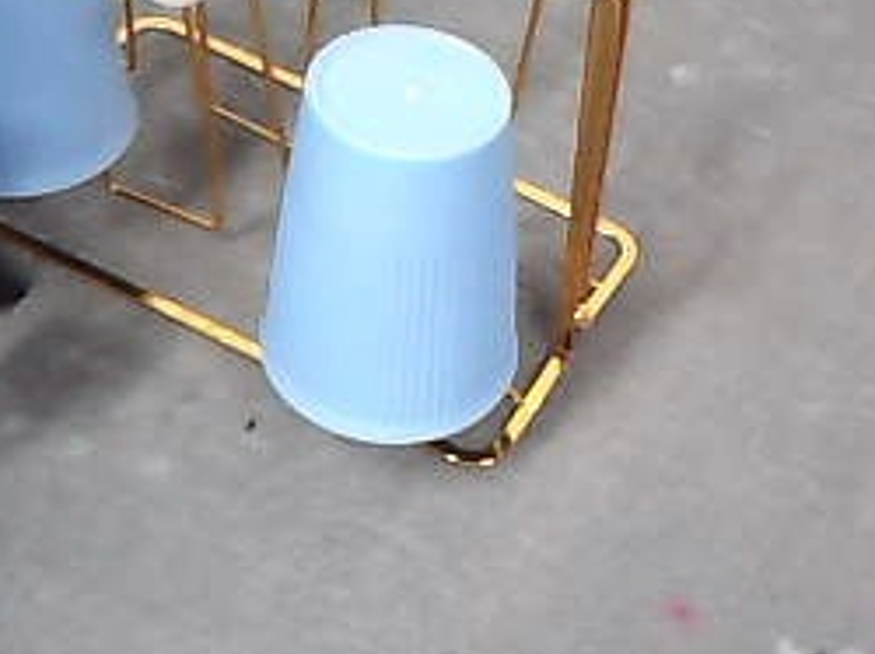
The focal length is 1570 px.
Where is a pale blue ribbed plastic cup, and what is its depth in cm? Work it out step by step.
Location: (393, 344)
Edge pixels: (388, 26), (388, 442)
Size in the image = 442 - 26 = 416 px
Actual size: about 12.5 cm
Distance from the camera = focal length * actual size / size in the image = 1570 * 12.5 / 416 = 47.2 cm
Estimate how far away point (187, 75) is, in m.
0.620
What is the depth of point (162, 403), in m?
0.526
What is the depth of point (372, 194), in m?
0.419
